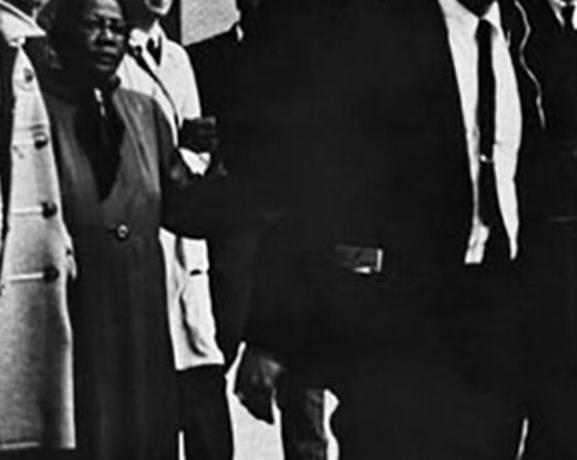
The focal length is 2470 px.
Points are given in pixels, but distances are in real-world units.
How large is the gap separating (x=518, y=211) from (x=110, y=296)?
3.12 feet

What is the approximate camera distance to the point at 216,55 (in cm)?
528

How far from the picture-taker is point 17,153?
504cm

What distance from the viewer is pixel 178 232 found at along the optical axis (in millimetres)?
5328

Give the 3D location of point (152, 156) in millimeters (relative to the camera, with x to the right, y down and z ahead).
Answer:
(-294, -159, 5362)

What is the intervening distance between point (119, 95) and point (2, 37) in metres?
0.39

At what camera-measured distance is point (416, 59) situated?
490 cm

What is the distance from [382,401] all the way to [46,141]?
2.90 feet

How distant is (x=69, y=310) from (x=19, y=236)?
27cm

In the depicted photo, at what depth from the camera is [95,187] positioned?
5293 mm

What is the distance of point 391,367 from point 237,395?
0.88m

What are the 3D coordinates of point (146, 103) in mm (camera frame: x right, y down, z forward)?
(-307, -273, 5385)

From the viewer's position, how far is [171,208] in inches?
209

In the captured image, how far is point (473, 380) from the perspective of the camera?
488cm

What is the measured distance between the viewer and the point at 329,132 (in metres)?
4.90

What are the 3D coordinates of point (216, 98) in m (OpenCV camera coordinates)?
(-0.15, -0.28, 5.29)

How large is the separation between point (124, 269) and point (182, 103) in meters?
0.38

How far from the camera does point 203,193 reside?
207 inches
